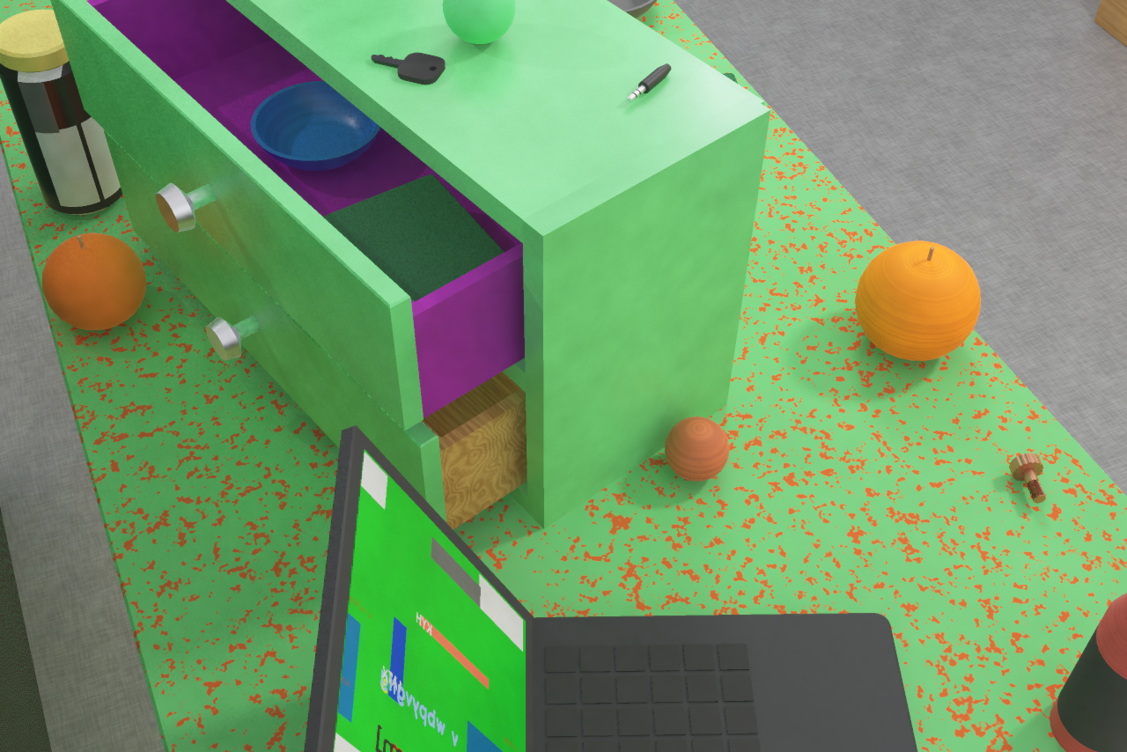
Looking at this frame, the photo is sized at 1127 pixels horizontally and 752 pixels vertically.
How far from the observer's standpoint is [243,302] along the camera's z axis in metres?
0.837

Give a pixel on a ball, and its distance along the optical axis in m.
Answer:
(696, 448), 0.807 m

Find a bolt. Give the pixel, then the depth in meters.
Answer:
[1028,474], 0.824 meters

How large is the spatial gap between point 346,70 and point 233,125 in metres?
0.169

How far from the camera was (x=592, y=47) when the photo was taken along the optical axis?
29.21 inches

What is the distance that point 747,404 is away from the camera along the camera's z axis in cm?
87.8

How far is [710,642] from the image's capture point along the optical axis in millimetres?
744

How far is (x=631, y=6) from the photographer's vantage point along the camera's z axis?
1.187 metres

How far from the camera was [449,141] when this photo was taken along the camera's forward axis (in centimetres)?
68.5

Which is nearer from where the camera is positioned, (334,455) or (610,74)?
(610,74)

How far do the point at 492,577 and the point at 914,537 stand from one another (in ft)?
0.866

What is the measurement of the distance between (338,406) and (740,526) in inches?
9.87

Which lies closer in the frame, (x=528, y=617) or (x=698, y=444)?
(x=528, y=617)

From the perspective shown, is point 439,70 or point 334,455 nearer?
point 439,70

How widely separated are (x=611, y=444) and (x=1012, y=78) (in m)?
2.083

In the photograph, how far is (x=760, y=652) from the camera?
74.0cm

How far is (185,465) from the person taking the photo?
840mm

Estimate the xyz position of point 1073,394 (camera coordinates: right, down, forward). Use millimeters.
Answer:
(780, 28, 2053)

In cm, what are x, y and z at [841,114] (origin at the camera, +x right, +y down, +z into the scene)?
(52.2, -49.0, 252.3)
